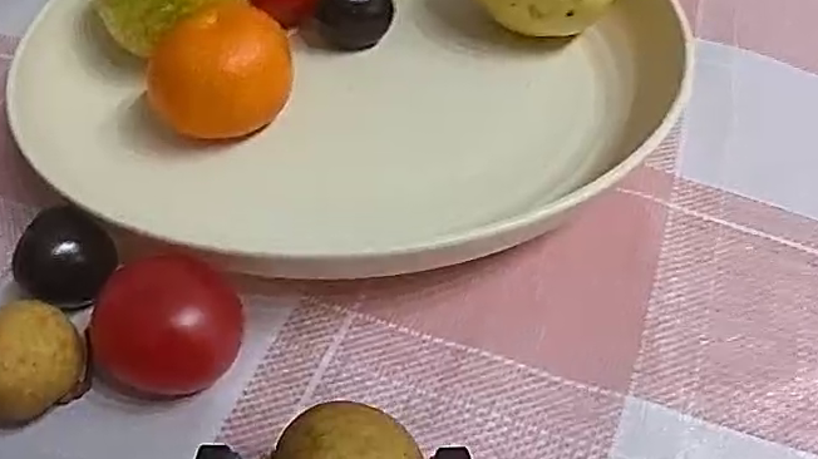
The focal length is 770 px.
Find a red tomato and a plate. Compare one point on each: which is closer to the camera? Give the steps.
Red tomato: at (166, 327), depth: about 15.1 cm
Plate: at (452, 141), depth: about 20.6 cm
Compare the depths: 15.1 < 20.6
Closer to the camera: red tomato
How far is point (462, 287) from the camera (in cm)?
17.7
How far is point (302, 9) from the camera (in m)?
0.24
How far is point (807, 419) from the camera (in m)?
0.14
